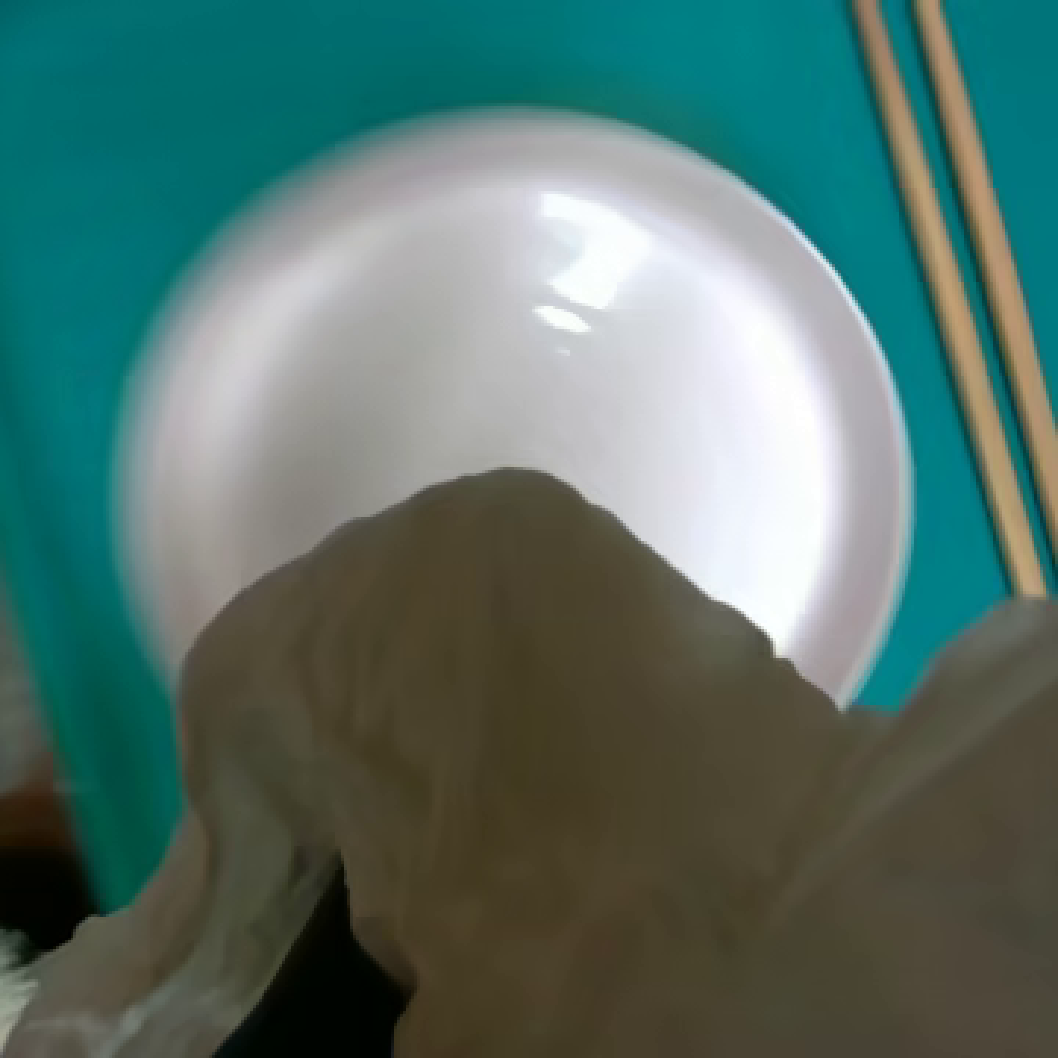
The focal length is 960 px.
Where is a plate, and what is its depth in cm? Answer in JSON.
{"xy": [509, 295], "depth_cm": 22.4}
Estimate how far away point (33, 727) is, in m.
0.260
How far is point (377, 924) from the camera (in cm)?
7.1
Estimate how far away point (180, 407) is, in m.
0.229
